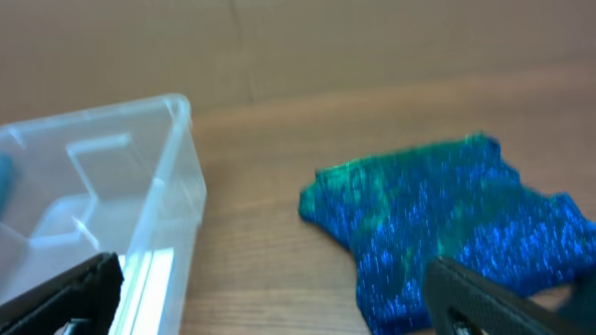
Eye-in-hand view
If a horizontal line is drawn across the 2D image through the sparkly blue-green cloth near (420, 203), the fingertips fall below it.
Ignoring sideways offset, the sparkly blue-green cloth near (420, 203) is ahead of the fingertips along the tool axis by 8.2 inches.
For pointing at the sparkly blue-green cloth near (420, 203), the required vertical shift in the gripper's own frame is down.
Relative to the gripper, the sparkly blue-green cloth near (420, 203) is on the right.
